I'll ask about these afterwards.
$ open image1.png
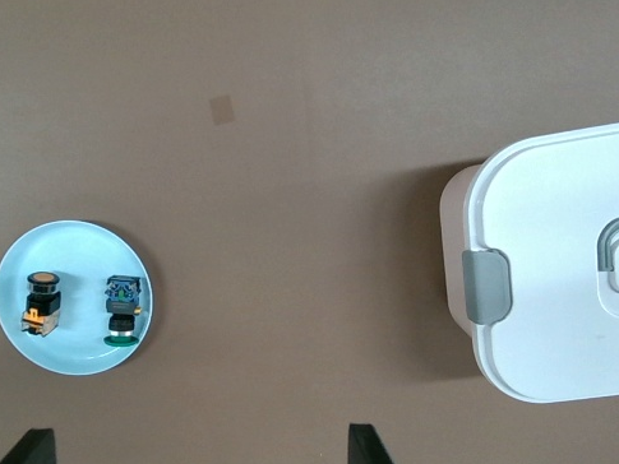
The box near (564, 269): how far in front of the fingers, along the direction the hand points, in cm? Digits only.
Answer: 26
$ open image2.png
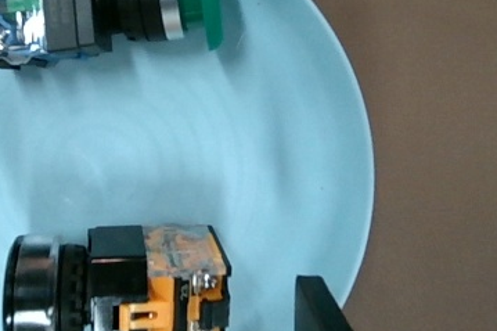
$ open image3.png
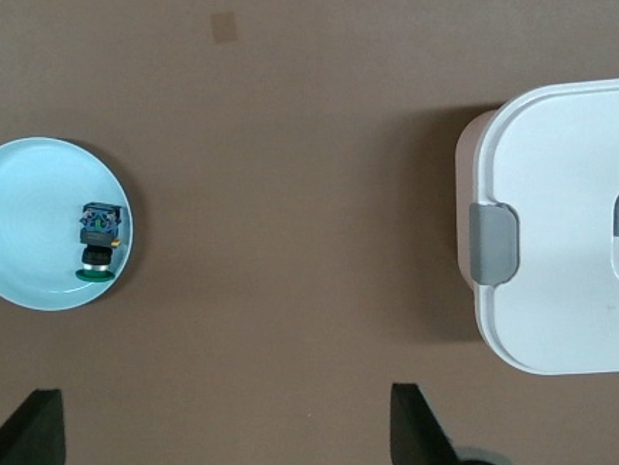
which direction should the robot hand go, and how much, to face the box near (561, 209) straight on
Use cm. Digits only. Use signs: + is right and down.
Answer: [+24, -2]
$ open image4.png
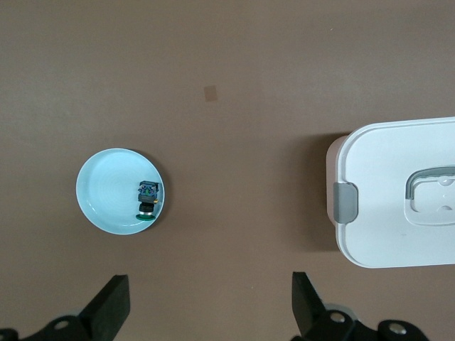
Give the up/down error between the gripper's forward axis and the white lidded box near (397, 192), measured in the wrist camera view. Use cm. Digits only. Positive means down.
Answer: -1
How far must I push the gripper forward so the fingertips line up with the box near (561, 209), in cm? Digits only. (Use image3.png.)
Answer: 26
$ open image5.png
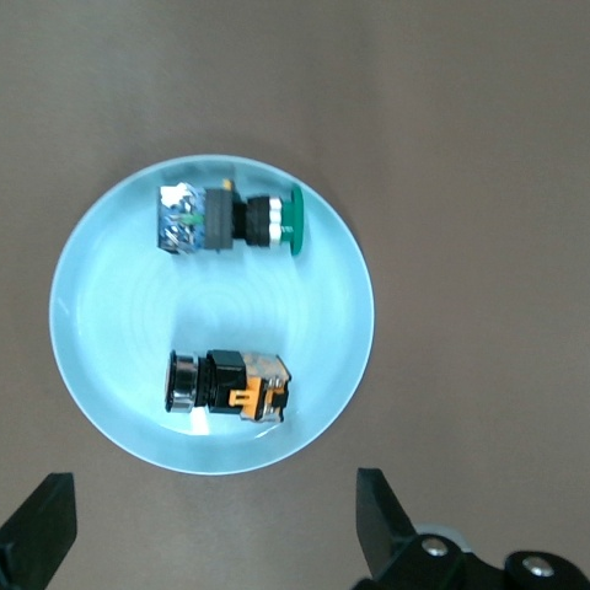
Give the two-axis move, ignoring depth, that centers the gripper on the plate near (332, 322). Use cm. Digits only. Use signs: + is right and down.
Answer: [+6, -4]
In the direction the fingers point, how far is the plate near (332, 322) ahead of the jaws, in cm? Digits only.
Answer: 13
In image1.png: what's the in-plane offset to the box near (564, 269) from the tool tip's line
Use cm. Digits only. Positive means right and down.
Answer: [+29, -2]
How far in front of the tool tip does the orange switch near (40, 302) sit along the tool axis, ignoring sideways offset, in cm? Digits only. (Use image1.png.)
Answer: 39
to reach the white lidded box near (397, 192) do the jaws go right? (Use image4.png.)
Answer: Yes.
